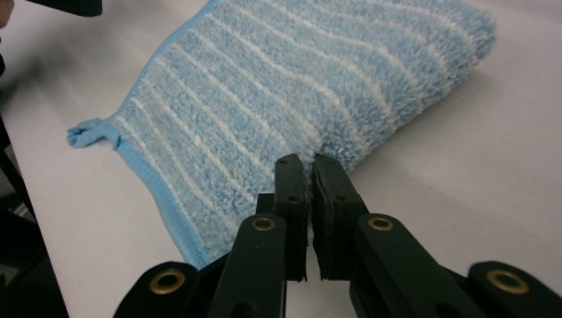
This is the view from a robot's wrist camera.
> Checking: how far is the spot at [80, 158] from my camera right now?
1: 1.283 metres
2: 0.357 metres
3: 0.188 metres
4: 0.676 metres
3
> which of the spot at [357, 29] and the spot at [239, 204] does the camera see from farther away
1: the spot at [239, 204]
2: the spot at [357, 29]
2
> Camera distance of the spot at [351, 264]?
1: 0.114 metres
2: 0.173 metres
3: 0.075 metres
3
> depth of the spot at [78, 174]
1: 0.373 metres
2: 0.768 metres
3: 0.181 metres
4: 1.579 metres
3
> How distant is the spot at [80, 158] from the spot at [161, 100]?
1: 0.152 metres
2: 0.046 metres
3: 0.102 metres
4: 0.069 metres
4
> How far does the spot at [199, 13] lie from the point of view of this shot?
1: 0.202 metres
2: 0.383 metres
1
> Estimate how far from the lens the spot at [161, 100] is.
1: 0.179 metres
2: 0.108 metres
1
